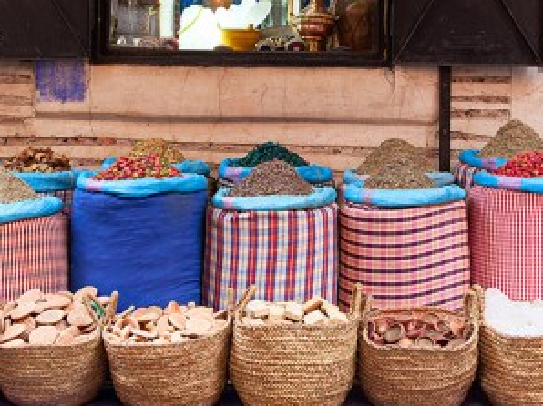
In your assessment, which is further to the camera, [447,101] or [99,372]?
[447,101]

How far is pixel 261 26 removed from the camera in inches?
252

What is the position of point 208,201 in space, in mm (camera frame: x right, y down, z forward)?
(-259, -8, 4710)

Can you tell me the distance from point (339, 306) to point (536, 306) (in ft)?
2.49

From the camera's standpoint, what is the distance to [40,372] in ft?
12.2

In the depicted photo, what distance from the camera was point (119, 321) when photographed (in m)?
3.89

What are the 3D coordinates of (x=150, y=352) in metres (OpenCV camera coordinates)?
(-0.38, 0.47, 3.66)

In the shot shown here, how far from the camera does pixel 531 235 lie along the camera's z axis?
14.1 feet

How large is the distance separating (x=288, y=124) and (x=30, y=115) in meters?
1.42

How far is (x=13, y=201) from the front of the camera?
14.2 feet

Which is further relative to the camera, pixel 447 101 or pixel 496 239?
pixel 447 101

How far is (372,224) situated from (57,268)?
47.4 inches

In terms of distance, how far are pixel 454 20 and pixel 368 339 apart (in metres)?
2.77

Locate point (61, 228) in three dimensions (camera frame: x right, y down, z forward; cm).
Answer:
(-80, 10, 438)

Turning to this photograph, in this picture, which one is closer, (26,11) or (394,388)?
(394,388)

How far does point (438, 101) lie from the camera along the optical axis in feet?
20.5

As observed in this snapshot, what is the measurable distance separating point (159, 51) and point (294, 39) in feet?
2.48

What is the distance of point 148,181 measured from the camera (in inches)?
170

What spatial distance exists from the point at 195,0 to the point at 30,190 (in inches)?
90.8

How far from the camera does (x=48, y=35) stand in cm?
608

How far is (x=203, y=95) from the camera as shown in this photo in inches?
245
